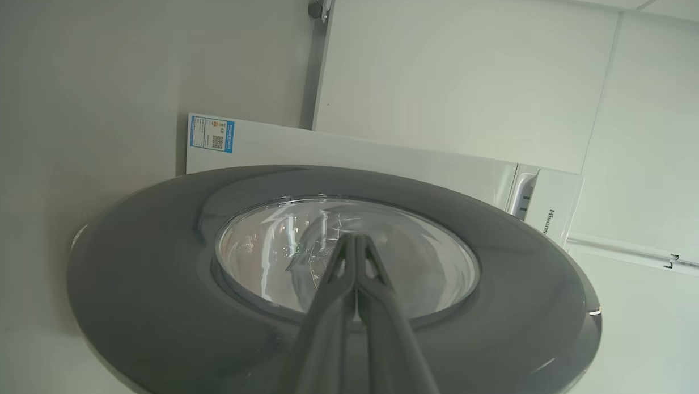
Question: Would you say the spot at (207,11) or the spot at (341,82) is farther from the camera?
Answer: the spot at (341,82)

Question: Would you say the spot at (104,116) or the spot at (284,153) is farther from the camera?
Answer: the spot at (284,153)

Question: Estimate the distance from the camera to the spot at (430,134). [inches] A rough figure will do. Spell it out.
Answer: thirty-eight inches

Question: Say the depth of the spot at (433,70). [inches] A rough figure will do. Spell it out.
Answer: thirty-eight inches

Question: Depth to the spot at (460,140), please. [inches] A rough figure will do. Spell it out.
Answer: thirty-eight inches

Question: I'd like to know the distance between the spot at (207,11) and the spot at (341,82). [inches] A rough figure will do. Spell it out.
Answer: twenty-one inches

